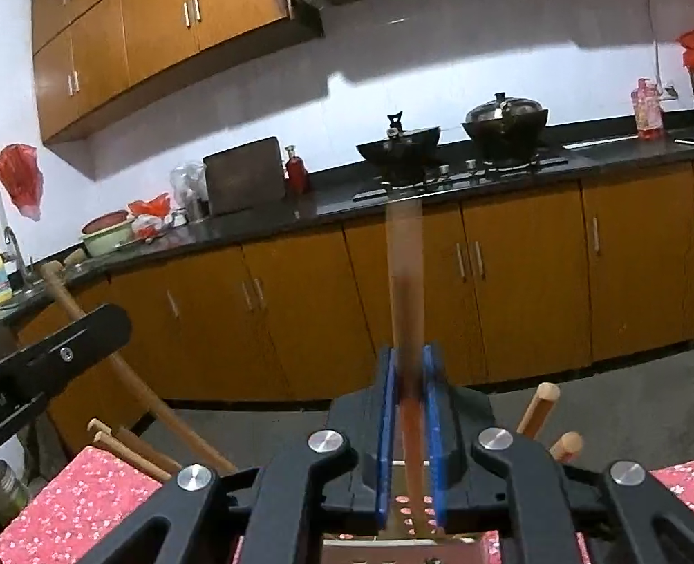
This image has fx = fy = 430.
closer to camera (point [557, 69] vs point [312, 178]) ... point [557, 69]
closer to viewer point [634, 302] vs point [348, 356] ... point [634, 302]
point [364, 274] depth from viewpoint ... 5ft
